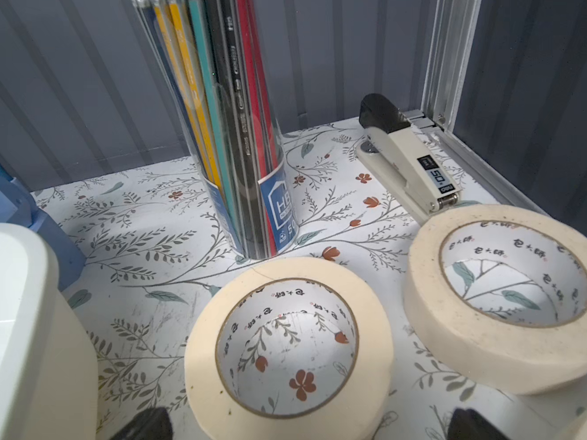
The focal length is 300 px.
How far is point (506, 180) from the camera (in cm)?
36.7
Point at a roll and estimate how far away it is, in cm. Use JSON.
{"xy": [519, 299], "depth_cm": 21.1}
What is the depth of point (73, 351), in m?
0.171
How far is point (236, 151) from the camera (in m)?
0.203
